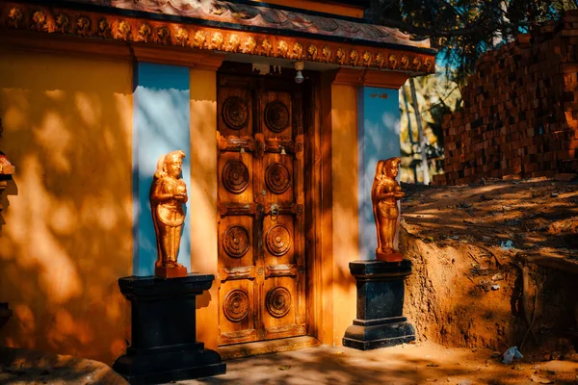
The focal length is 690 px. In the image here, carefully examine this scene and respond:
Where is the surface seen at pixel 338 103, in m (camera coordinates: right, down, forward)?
(0.53, -0.95, 7.38)

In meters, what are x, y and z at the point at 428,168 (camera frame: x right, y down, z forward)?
(5.60, -0.95, 27.95)

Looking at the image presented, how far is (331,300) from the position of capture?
7.27 meters

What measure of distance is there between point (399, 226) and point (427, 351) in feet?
4.54

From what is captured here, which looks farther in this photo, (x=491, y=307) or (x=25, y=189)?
(x=491, y=307)

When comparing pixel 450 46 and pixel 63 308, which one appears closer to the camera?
pixel 63 308

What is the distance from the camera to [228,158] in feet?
23.1

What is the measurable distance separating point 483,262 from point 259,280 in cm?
242

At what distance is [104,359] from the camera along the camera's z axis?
5.94 metres

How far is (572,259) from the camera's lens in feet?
23.2

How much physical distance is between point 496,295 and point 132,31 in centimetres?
439

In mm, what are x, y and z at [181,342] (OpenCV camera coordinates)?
(-936, 1306, 6059)

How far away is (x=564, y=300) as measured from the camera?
6.70 m

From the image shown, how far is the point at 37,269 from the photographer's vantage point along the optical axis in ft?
18.6

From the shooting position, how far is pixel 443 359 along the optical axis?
6770 mm

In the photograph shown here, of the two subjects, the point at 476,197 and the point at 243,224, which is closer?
the point at 243,224

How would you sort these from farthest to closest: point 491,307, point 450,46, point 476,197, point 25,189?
1. point 450,46
2. point 476,197
3. point 491,307
4. point 25,189

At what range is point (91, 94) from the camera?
5.97 meters

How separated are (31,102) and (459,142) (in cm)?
1162

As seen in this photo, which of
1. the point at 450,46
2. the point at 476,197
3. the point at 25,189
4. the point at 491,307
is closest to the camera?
the point at 25,189

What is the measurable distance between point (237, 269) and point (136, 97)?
203 centimetres

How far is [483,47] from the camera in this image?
649 inches

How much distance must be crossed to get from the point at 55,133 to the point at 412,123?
25.7 meters
